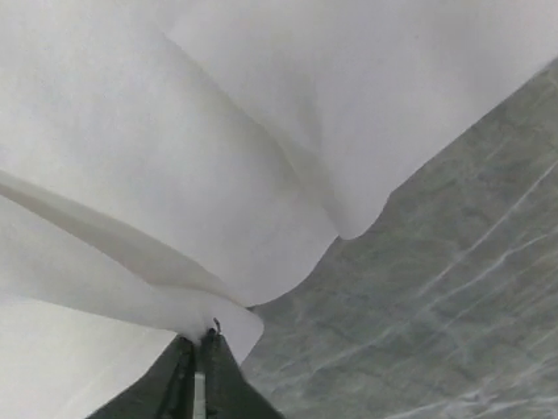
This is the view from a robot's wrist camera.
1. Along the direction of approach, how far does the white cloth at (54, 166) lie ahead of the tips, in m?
0.014m
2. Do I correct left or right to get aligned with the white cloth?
left
